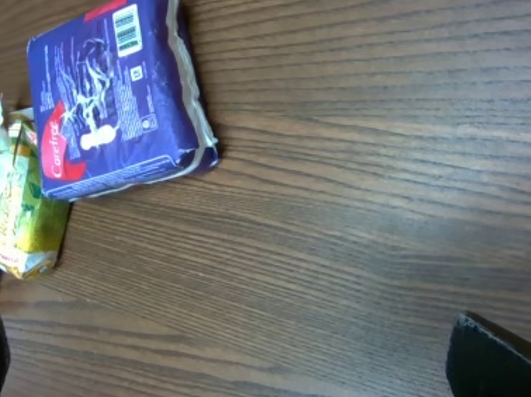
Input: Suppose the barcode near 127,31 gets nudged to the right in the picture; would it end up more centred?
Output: Yes.
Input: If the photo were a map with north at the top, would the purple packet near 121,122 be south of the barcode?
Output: Yes.
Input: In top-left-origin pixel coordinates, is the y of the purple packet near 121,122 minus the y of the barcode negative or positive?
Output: Positive.
